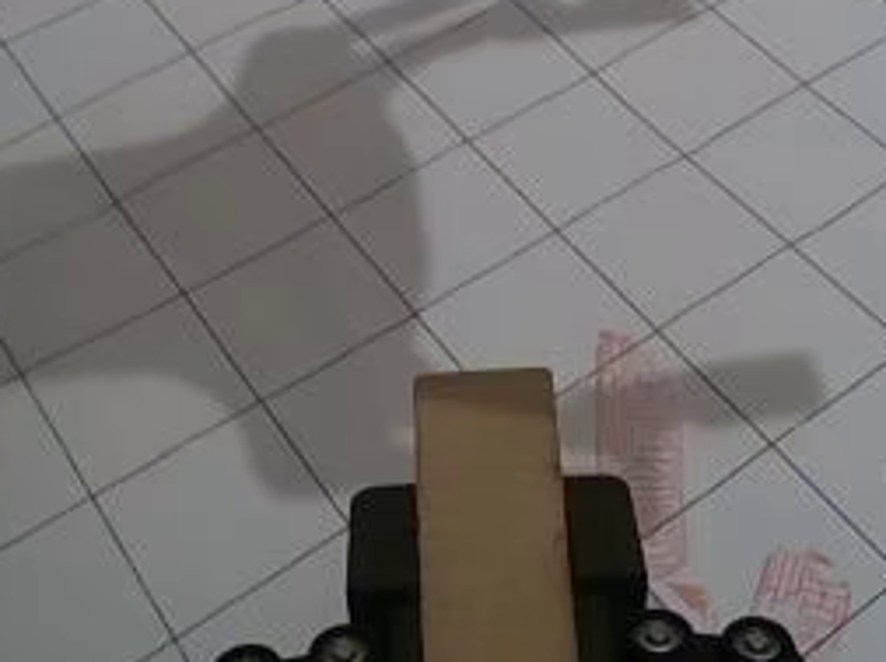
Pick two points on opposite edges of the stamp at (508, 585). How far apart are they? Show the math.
Actual size ≈ 1.7 cm
Edge pixels: (417, 589), (570, 583)
Size in the image = sqrt((570 - 417)^2 + (589 - 583)^2) = 153 px
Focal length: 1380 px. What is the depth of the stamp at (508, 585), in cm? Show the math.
Distance from the camera = focal length * actual size / size in the image = 1380 * 1.7 / 153 = 15.3 cm
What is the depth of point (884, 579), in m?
0.189
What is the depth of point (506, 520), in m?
0.156
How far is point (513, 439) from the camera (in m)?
0.161
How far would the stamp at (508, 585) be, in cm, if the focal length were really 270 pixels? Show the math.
Distance from the camera = focal length * actual size / size in the image = 270 * 1.7 / 153 = 3.0 cm
